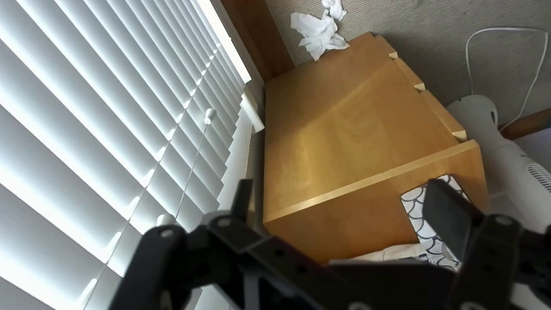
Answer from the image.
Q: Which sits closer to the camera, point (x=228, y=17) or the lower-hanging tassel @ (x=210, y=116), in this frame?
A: The lower-hanging tassel @ (x=210, y=116)
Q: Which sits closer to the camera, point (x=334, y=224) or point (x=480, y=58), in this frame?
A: Point (x=334, y=224)
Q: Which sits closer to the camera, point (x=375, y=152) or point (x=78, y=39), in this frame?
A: Point (x=78, y=39)
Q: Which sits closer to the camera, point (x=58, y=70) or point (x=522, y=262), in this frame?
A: Point (x=522, y=262)
